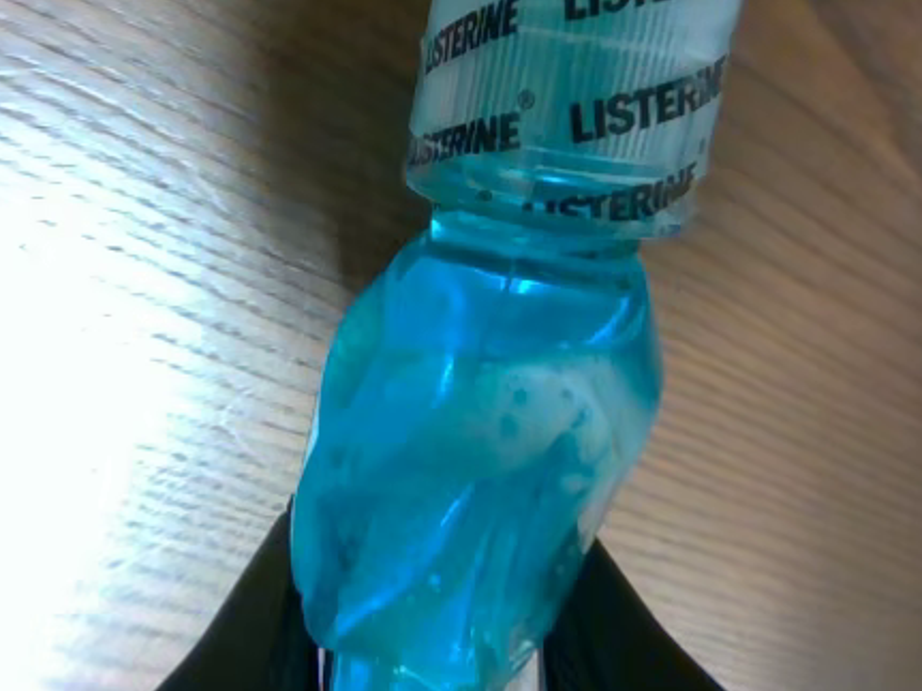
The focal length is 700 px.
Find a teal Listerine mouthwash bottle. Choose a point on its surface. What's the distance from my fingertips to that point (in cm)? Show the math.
Where the fingertips would meet: at (398, 566), depth ≈ 9.5 cm
Teal Listerine mouthwash bottle: at (488, 401), depth ≈ 6.1 cm
Forward = object depth - fingertip depth = 6.1 - 9.5 = -3.4 cm
Right of the fingertips ≈ 0.8 cm
Down from the fingertips ≈ -2.7 cm
Total distance = √(forward² + right² + down²) = √((-3.4)² + 0.8² + (-2.7)²) = 4.4 cm
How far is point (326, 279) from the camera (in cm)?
11.9
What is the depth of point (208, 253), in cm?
11.3
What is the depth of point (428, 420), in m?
0.062
